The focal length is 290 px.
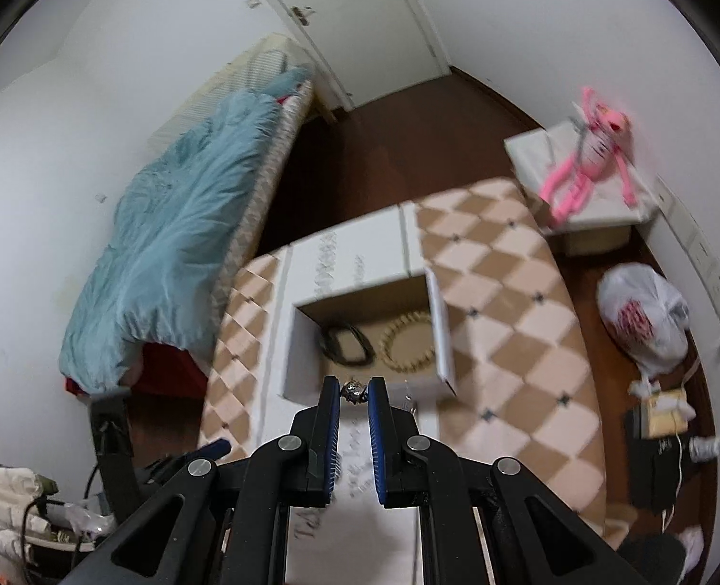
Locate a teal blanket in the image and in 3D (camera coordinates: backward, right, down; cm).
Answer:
(178, 244), at (-56.7, -40.5, -11.5)

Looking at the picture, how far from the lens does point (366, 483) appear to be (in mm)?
274

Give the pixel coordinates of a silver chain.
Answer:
[354,393]

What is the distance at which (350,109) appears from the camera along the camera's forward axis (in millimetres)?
2138

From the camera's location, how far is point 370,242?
0.47 m

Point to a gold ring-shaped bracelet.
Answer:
[409, 342]

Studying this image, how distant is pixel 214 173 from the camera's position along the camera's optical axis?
78.7 cm

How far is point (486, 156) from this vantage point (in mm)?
1136

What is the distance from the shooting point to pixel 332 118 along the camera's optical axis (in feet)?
6.86

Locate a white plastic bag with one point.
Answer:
[647,315]

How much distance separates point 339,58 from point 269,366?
2.34 meters

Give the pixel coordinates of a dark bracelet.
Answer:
(348, 346)

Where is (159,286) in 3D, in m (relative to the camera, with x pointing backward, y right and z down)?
(-0.516, -0.421, -0.019)

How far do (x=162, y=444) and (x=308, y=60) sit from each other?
2.60 meters

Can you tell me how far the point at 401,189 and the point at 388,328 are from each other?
1.02m

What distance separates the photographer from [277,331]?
460mm

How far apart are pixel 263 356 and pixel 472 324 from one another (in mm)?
317

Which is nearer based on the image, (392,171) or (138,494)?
(138,494)

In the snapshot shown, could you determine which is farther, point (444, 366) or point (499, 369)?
point (499, 369)

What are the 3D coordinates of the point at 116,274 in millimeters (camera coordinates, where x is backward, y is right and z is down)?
(-1039, -1149, -106)

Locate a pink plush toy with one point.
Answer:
(589, 163)

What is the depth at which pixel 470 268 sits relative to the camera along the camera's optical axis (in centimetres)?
36.2

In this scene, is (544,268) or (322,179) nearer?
(544,268)
